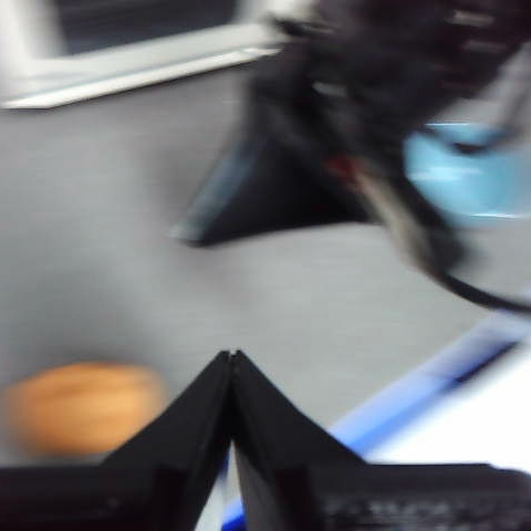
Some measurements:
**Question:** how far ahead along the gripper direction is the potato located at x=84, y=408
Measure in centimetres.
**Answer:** 19.2 centimetres.

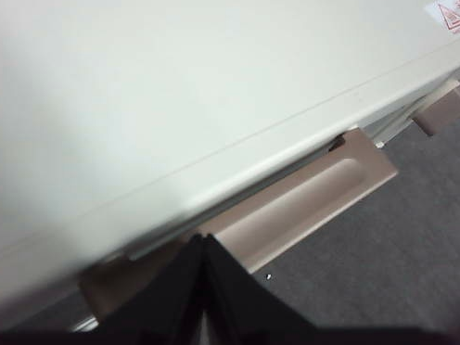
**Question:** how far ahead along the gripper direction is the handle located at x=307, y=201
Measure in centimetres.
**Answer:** 3.9 centimetres.

